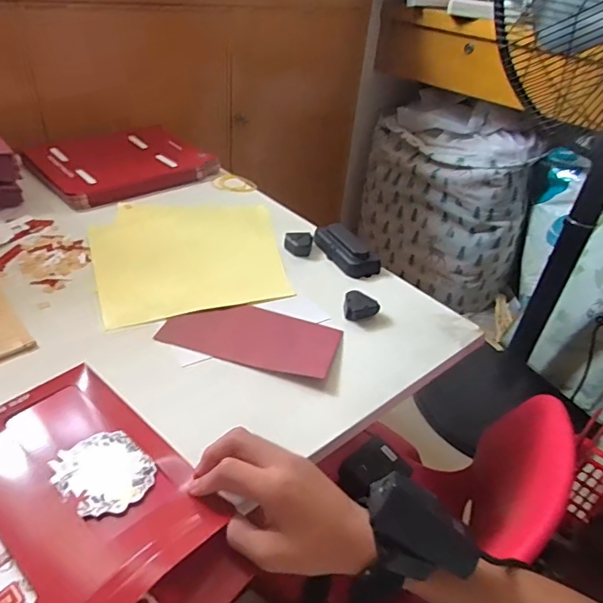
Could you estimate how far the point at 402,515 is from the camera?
29.4cm

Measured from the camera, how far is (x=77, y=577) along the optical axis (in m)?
0.289

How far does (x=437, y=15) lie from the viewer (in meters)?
1.182

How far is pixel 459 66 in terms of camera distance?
4.027ft

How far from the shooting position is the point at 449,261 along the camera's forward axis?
4.645 feet

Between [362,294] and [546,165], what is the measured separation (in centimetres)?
97.3

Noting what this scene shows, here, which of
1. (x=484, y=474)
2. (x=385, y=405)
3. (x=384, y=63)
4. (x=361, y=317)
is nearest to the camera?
(x=385, y=405)

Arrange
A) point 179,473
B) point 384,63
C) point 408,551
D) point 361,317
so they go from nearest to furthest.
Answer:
point 408,551, point 179,473, point 361,317, point 384,63

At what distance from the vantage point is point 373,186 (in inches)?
59.10

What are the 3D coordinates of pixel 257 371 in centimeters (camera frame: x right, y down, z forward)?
(-4.2, 6.7, 45.8)

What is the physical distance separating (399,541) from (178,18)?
1073 millimetres

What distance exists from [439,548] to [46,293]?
0.460m

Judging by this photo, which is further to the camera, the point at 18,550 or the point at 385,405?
the point at 385,405

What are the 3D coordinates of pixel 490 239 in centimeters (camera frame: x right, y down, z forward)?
(53.2, -17.3, 134.5)

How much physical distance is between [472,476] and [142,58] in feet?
3.342

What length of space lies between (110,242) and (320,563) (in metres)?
0.470

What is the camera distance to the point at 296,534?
1.005ft

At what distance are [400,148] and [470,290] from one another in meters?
0.471

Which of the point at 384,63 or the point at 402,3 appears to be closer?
the point at 402,3

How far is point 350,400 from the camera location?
443mm

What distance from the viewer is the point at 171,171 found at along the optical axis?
0.779 metres

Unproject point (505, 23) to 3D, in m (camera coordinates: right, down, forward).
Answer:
(0.310, -0.423, 0.730)

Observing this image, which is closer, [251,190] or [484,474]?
[484,474]
